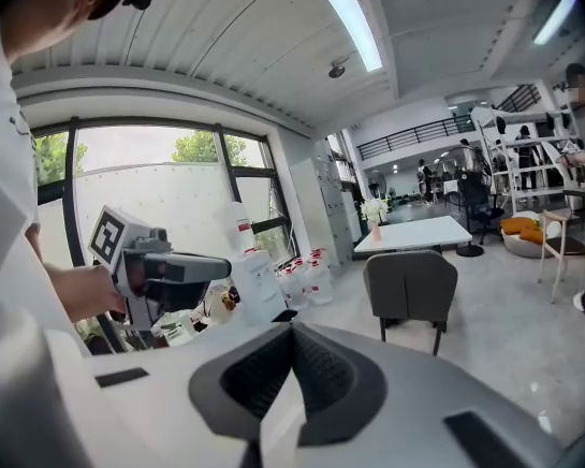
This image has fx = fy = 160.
- Need to know the nearer one: the point at [264, 141] or the chair near [411, 288].
= chair near [411, 288]
- Need to know the nearer one: the point at [318, 267] or the point at [307, 123].
= point at [318, 267]
- Need to know the nearer one: the point at [292, 262] or the point at [370, 245].
= point at [370, 245]
- Need to know the nearer one: the point at [337, 264] or the point at [263, 291].
= point at [263, 291]
- How far does the point at [263, 291] sit from the chair near [411, 288]? Give it in meters. Number only.
= 1.1
- What's the length of the vector from the point at [307, 123] to the point at [292, 262]? Give it in meters. Number only.
= 2.8
